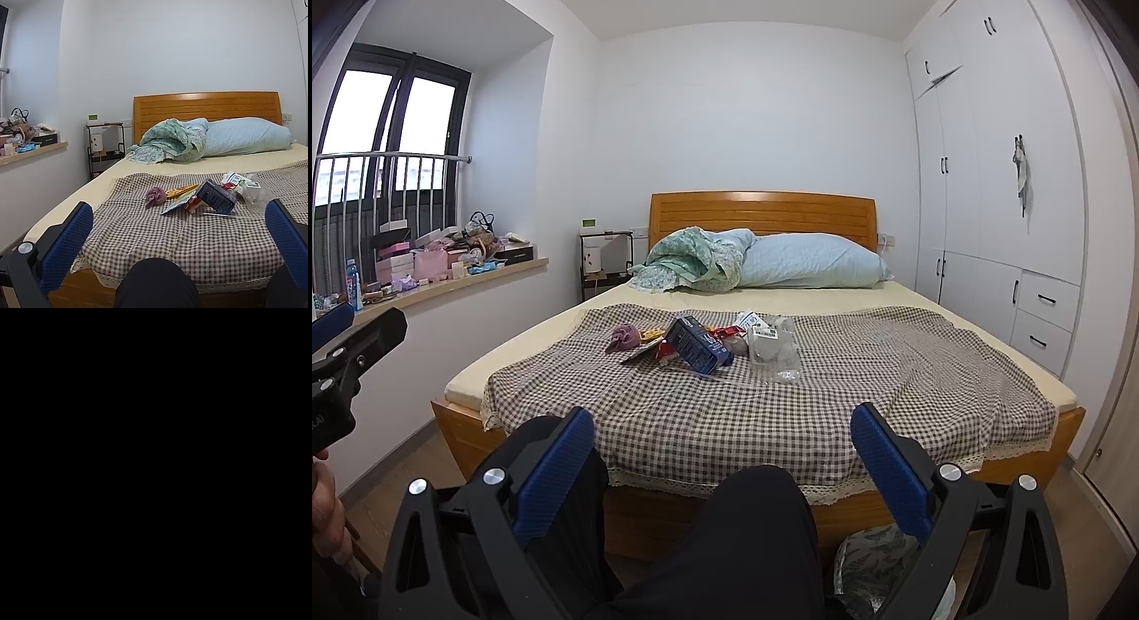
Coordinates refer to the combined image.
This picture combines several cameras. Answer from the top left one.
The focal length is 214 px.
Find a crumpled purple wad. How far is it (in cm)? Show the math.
Position in the image: (154, 196)
Opposite edges: (145, 200), (166, 193)
Span in pixels = √((166 - 145)² + (200 - 193)²) = 22 px
Physical span ≈ 8.6 cm
Depth = focal length · physical span / span in pixels = 214 · 8.6 / 22 = 83.7 cm
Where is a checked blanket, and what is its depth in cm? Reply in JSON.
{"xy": [181, 236], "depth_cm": 55.4}
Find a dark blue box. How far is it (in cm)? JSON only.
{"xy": [216, 196], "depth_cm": 65.8}
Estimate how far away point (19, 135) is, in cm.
142.3
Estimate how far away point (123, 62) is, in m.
2.404
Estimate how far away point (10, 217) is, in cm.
102.5
